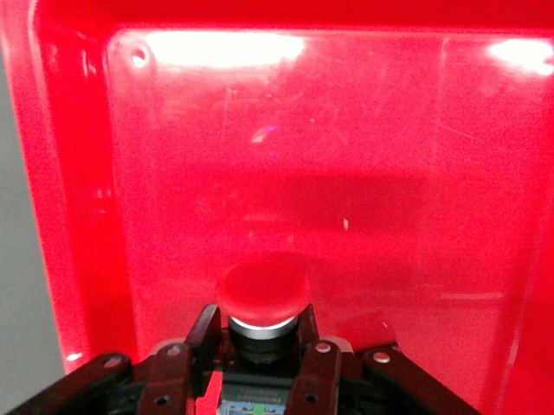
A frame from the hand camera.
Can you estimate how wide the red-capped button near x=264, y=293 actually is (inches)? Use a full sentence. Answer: The width of the red-capped button near x=264, y=293 is 1.4 inches.
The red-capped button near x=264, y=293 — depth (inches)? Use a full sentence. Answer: From where the picture was taken, the red-capped button near x=264, y=293 is about 5.0 inches away.
